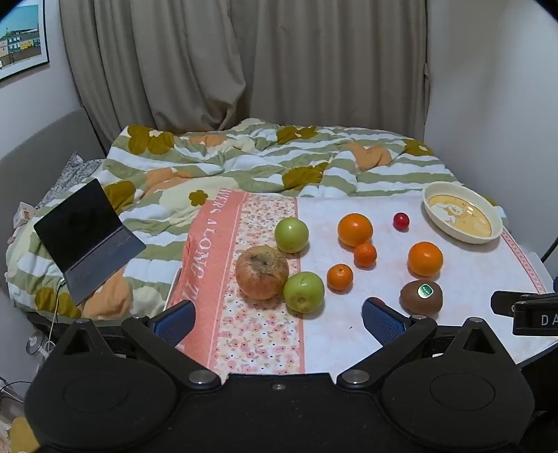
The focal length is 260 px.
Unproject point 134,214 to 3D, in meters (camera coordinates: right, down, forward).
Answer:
(-0.524, -0.102, 0.834)

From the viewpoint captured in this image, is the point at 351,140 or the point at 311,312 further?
the point at 351,140

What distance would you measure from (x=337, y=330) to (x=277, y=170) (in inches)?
30.18

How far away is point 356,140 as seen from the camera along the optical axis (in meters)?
1.228

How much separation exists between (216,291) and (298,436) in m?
0.342

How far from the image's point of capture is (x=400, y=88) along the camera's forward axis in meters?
1.289

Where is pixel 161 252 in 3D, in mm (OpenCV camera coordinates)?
(-341, 27, 704)

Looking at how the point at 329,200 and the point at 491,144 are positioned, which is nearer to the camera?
the point at 329,200

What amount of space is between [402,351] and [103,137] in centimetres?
187.3

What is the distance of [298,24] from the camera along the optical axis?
3.454 feet

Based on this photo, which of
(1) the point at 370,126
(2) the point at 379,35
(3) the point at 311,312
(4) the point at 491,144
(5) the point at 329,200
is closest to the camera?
(3) the point at 311,312

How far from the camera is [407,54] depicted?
3.659 ft

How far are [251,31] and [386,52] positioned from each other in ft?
2.599

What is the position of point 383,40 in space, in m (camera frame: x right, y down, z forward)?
(0.607, -1.182, 1.091)

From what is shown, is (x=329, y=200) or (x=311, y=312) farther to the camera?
(x=329, y=200)

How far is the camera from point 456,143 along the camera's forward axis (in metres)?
1.056

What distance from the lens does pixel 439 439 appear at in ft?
0.111

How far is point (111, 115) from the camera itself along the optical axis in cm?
125.7

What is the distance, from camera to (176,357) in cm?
6.8

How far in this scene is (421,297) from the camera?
0.297 metres

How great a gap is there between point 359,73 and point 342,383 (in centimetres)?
164.0

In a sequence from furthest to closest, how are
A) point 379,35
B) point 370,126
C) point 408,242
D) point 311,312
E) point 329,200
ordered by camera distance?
point 370,126 > point 379,35 > point 329,200 > point 408,242 > point 311,312

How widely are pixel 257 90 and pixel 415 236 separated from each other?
1.295m
